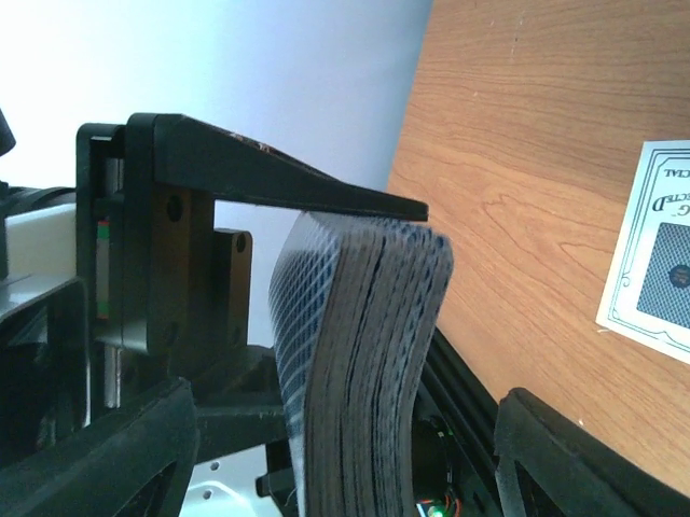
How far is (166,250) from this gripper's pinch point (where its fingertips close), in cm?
7.1

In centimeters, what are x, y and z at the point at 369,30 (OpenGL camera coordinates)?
(2.7, 25.7, -47.4)

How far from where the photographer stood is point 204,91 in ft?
1.508

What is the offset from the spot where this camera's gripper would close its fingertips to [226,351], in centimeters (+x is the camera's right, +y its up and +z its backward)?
(-4.5, -0.1, -6.2)

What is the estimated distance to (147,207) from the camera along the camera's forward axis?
11.7cm

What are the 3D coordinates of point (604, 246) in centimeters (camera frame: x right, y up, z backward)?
(14.0, 0.6, -22.7)

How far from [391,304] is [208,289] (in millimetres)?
98

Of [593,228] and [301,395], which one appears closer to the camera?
[301,395]

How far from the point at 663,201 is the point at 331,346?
184 mm

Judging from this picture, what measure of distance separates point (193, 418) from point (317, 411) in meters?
0.041

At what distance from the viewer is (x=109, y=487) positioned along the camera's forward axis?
0.213 ft

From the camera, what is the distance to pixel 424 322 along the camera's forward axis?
0.066 metres

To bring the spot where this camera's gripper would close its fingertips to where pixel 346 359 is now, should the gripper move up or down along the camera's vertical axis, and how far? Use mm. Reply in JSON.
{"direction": "up", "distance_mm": 18}

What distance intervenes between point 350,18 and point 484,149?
0.801ft

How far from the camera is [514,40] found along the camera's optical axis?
0.310m

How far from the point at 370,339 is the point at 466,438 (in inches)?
11.73

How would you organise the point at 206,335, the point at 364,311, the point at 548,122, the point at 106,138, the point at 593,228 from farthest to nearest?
the point at 548,122
the point at 593,228
the point at 206,335
the point at 106,138
the point at 364,311

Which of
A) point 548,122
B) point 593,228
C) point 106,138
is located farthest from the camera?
point 548,122

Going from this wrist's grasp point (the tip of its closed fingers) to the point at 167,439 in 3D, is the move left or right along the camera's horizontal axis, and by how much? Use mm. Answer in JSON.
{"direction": "left", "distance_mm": 36}

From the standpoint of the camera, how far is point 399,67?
1.640 feet

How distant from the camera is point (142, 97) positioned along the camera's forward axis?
44.7cm

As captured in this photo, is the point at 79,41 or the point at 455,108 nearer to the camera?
the point at 455,108

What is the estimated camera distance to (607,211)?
0.744ft

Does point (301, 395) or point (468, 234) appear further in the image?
point (468, 234)

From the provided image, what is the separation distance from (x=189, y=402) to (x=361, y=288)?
5.1 centimetres

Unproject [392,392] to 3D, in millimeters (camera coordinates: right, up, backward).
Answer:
(8, -22, -67)

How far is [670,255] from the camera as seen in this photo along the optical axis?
175 millimetres
